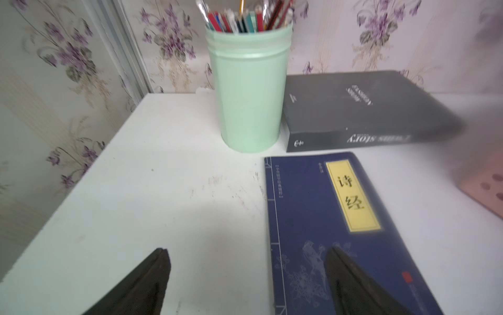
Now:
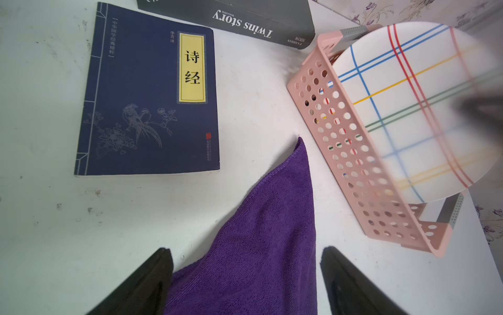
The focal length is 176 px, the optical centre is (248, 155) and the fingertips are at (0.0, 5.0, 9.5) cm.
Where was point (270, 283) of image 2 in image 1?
out of view
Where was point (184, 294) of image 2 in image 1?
out of view
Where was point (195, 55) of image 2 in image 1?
[347, 179]
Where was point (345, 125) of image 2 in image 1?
out of view
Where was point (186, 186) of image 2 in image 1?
out of view
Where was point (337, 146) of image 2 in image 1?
out of view
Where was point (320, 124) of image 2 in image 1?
out of view
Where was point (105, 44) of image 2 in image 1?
[275, 188]
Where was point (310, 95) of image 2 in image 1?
out of view
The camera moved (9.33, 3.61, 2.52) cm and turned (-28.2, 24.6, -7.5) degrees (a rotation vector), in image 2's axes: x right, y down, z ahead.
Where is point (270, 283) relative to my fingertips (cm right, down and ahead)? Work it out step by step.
Match in image 1: out of view, so can't triangulate
Estimated depth: about 19.7 cm
Right of the camera: about 2.5 cm
Down from the camera: about 13.4 cm
Offset = (right, down, depth) - fingertips = (2.5, 13.4, 19.7) - (0.0, 5.0, 9.5) = (2.5, 8.4, 10.2) cm
Between the fingers? no
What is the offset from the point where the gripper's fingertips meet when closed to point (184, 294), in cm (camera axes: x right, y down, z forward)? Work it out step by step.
Match in image 1: out of view, so can't triangulate
Estimated depth: about 15.7 cm
Right of the camera: about -5.7 cm
Down from the camera: about 11.6 cm
Offset = (right, down, depth) - fingertips = (-5.7, 11.6, 15.7) - (0.0, 5.0, 9.5) = (-5.7, 6.6, 6.2) cm
Between the fingers? no
